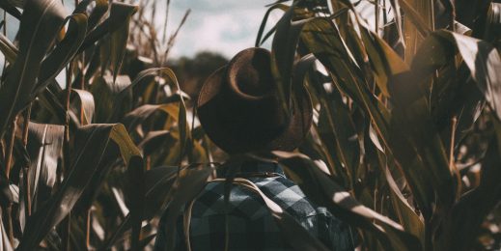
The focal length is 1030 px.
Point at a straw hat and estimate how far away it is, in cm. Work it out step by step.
Pixel: (251, 107)
Edges: (205, 82), (305, 135)
Span in the image = √((305 − 205)² + (135 − 82)²) = 113 px
Real span ≈ 31.1 cm
Depth = focal length × real span / span in the image = 1030 × 31.1 / 113 = 283.5 cm
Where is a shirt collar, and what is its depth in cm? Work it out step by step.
Pixel: (255, 169)
Edges: (217, 171), (280, 167)
Span in the image = √((280 − 217)² + (171 − 167)²) = 63 px
Real span ≈ 17.7 cm
Depth = focal length × real span / span in the image = 1030 × 17.7 / 63 = 289.4 cm
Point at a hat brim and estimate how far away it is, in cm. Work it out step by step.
Pixel: (232, 142)
Edges: (197, 109), (309, 129)
Span in the image = √((309 − 197)² + (129 − 109)²) = 114 px
Real span ≈ 31.6 cm
Depth = focal length × real span / span in the image = 1030 × 31.6 / 114 = 285.5 cm
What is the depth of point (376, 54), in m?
2.39
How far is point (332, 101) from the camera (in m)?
2.99
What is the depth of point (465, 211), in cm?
237.8
